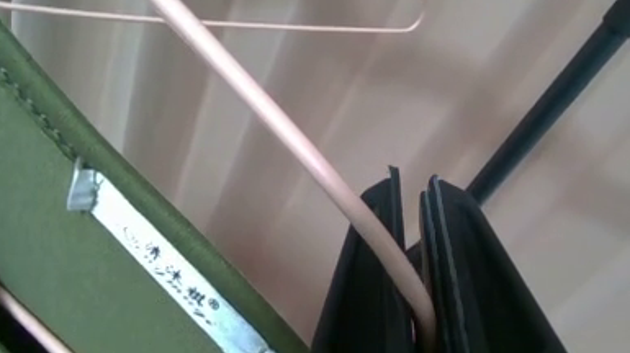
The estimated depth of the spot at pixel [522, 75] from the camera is 620 mm.
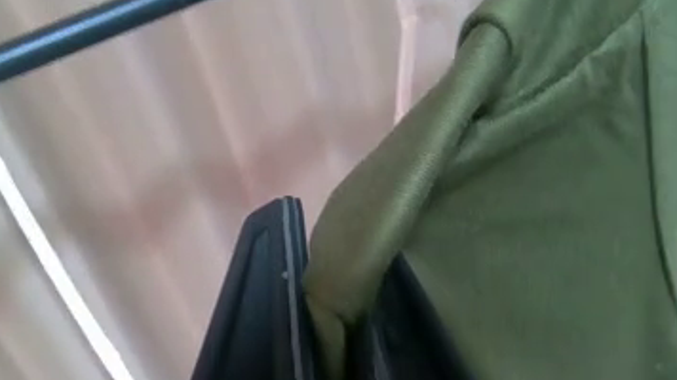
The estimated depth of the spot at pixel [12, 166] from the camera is 695 mm.
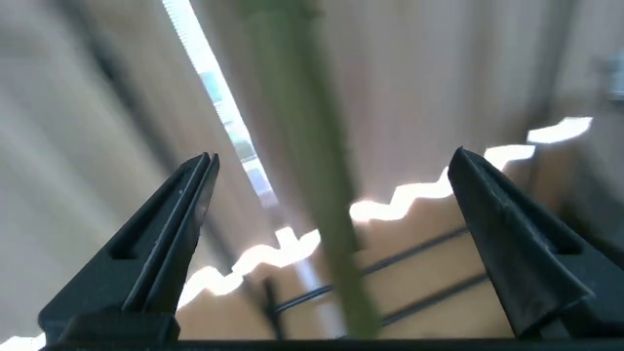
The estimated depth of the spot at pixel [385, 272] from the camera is 1002 mm.
